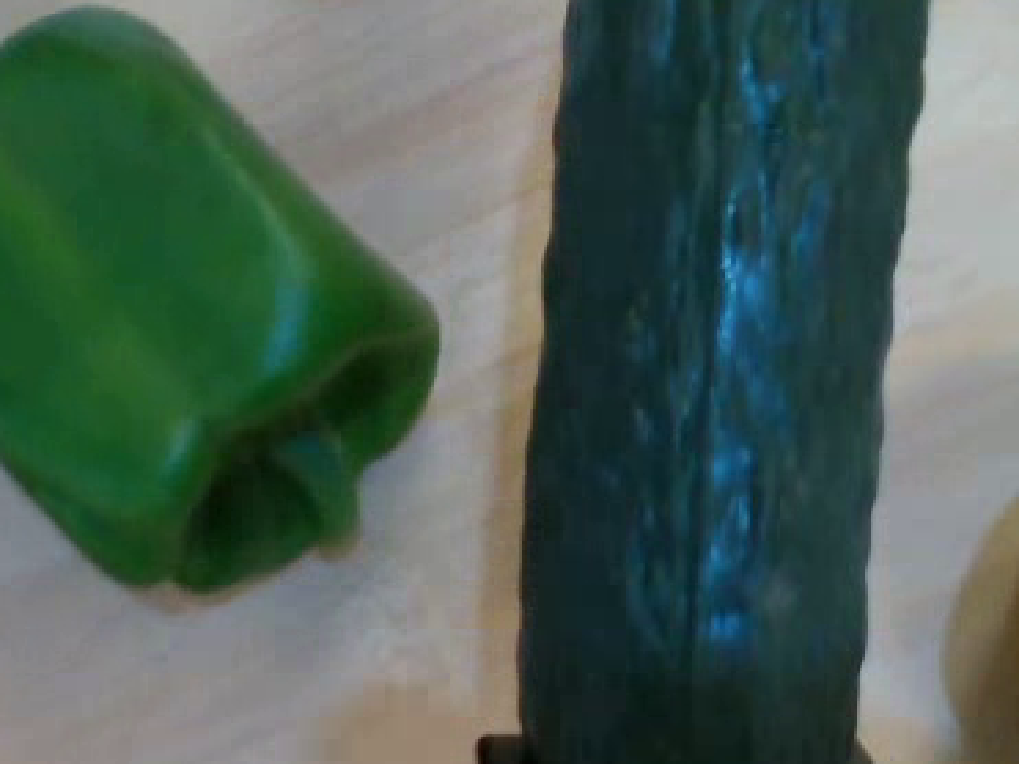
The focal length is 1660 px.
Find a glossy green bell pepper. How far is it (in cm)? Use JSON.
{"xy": [160, 336], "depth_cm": 24.3}
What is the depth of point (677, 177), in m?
0.142
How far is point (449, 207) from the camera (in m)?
0.287
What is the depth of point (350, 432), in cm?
27.8
